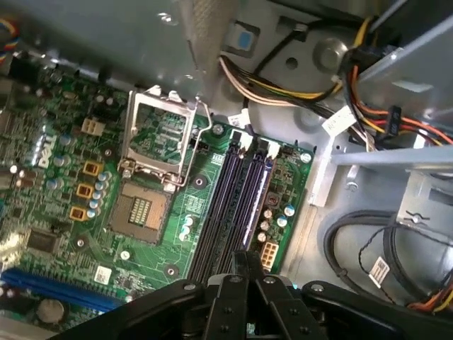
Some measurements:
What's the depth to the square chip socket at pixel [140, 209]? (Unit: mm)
218mm
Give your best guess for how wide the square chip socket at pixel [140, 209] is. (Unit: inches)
1.6in
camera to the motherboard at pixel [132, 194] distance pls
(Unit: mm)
217mm
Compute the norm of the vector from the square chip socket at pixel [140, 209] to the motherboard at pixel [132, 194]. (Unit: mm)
13mm
